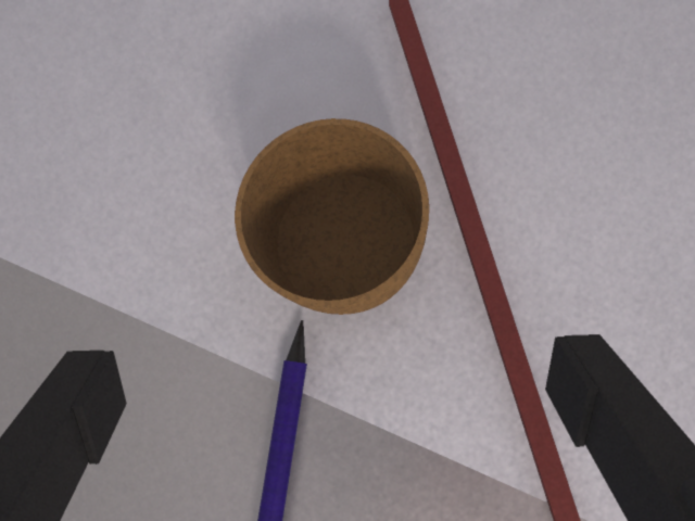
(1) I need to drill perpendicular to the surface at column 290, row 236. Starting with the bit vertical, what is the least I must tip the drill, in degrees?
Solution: 0
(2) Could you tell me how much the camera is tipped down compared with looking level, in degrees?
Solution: 77
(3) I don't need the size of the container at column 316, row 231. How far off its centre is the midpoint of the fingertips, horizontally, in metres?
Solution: 0.067
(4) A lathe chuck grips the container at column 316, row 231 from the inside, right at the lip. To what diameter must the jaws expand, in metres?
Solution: 0.075
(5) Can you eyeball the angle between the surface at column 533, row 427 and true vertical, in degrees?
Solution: 89
